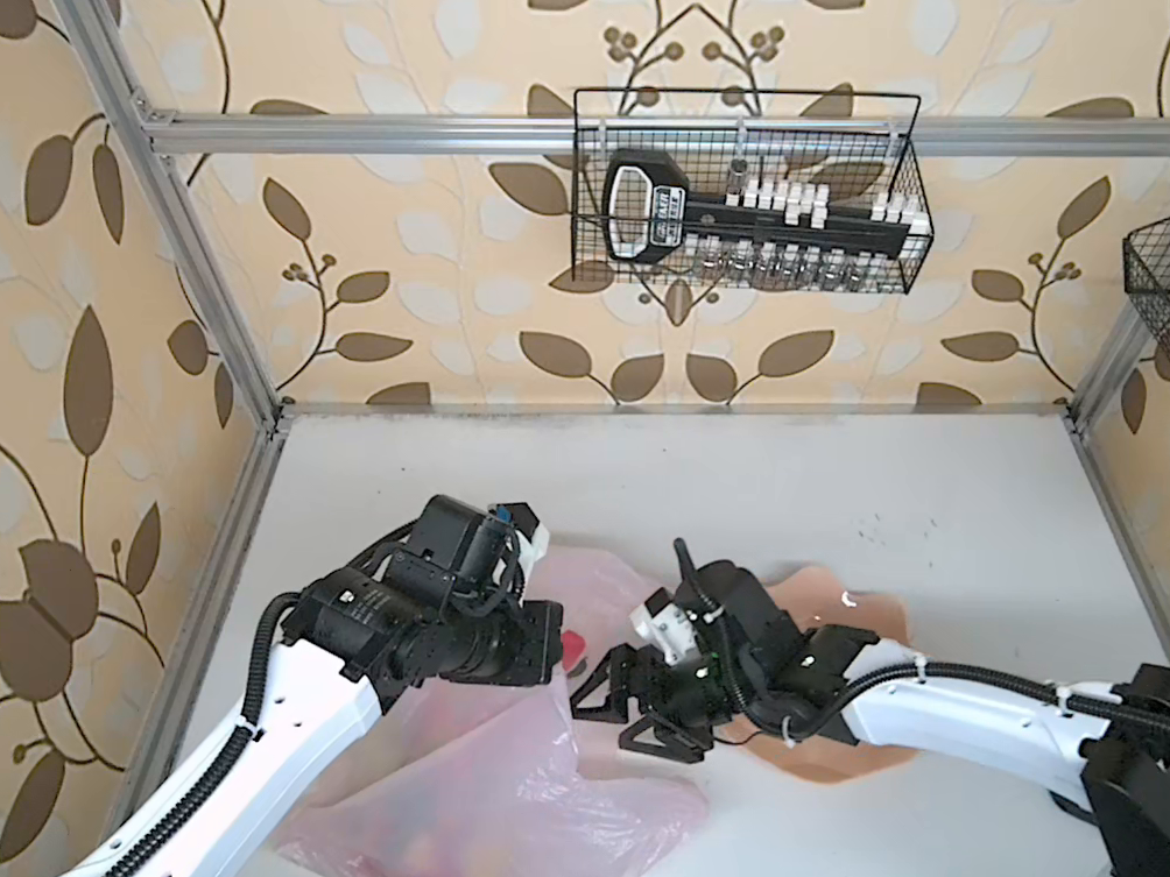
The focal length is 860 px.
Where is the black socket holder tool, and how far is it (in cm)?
(650, 209), 85.2 cm
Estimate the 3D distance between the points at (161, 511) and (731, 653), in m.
0.73
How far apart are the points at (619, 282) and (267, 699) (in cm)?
78.4
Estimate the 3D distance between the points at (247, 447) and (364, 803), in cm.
68.2
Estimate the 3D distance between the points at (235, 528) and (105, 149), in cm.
48.0
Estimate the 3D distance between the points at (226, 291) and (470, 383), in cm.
33.5
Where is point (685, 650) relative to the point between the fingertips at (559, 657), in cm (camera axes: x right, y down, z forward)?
11.4, -0.2, 2.2
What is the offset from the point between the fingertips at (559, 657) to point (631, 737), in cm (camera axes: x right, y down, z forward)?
6.4, 8.9, 6.1
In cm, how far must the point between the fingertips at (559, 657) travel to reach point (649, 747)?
12.9
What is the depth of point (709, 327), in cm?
115.0
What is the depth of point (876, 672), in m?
0.58
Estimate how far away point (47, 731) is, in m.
0.82
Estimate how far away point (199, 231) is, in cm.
104.3
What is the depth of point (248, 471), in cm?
123.0
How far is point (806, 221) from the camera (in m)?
0.84
